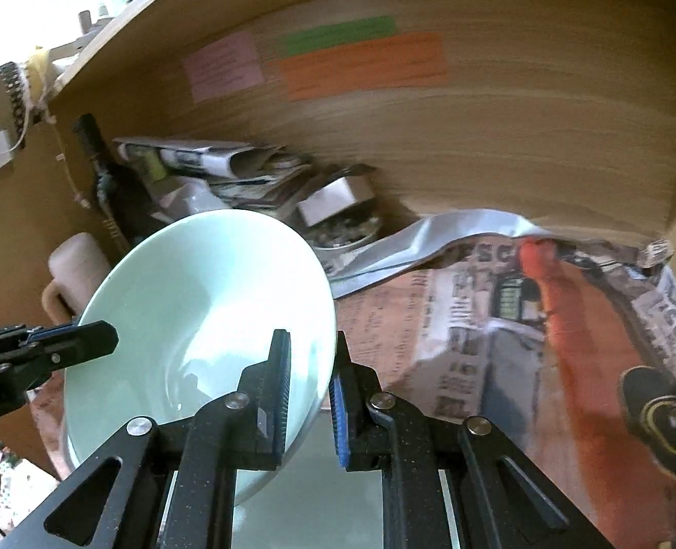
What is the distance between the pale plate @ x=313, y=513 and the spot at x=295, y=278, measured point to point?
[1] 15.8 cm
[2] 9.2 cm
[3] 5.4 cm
1
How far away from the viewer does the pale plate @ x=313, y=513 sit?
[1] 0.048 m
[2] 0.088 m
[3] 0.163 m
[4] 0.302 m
3
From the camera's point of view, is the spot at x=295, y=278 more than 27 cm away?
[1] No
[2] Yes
1
